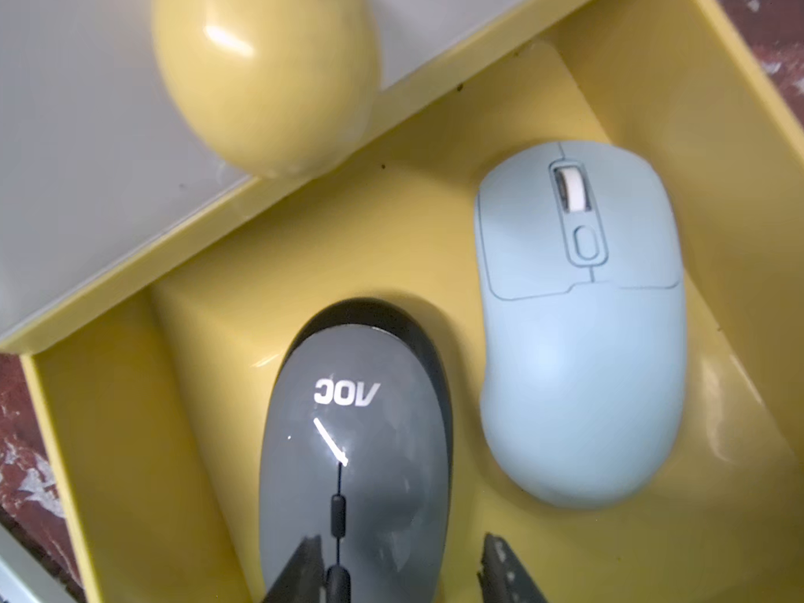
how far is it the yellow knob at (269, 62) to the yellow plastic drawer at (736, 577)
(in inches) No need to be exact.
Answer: roughly 7 in
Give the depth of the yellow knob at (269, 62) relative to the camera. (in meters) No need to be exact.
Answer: roughly 0.05 m
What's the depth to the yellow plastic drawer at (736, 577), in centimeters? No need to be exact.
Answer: roughly 13 cm
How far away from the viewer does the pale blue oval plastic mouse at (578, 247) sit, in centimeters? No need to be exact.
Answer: roughly 11 cm
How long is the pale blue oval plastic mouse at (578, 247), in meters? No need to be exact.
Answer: roughly 0.10 m
